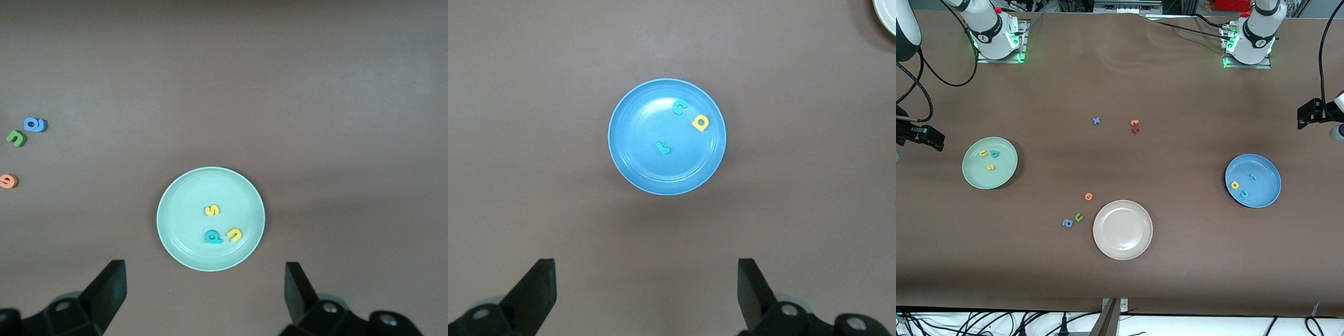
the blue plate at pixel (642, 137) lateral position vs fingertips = left by 3.4 centimeters
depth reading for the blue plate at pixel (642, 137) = 53.4 centimeters
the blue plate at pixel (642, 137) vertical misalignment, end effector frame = up by 4.9 centimeters
